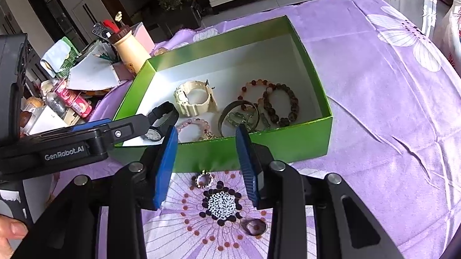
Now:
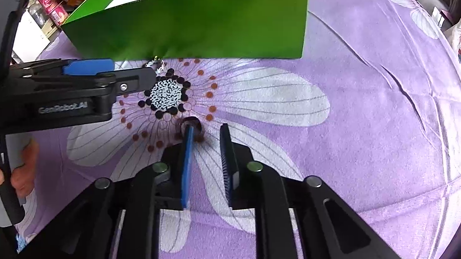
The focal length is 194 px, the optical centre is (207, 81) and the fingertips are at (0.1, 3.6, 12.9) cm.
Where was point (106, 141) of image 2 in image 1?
[178, 245]
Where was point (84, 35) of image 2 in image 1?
[128, 156]
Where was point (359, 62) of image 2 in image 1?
[373, 141]
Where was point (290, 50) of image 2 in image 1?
[317, 150]
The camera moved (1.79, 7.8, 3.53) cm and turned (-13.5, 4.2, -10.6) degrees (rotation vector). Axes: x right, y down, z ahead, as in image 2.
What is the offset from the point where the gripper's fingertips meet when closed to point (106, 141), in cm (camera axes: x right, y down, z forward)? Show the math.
Same point in image 1: (178, 245)
Lens distortion: too large to triangulate
Estimated depth ≈ 15.4 cm
Right of the camera ≈ -9.3 cm
Down from the camera ≈ 5.6 cm
From the fingertips = (right, down, depth) - fingertips = (-9.3, 5.6, 15.4) - (0.1, 3.6, 12.9) = (-9.4, 2.0, 2.5) cm
Between the fingers? no
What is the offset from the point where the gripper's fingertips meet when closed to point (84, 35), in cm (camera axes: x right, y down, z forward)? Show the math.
Same point in image 1: (128, 156)
Lens distortion: too large to triangulate
Estimated depth ≈ 19.5 cm
Right of the camera ≈ -14.9 cm
Down from the camera ≈ -5.4 cm
From the fingertips = (right, down, depth) - fingertips = (-14.9, -5.4, 19.5) - (0.1, 3.6, 12.9) = (-15.0, -9.0, 6.6) cm
Between the fingers? no
